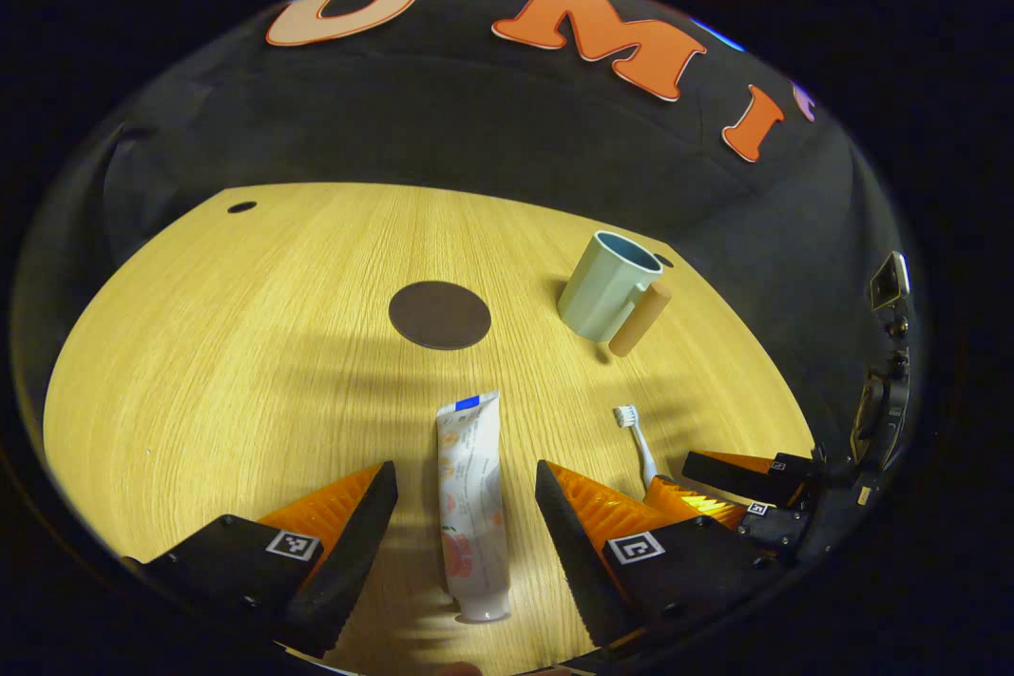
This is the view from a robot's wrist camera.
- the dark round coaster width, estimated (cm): 9.5
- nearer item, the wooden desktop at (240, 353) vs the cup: wooden desktop
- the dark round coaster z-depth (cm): 27.4
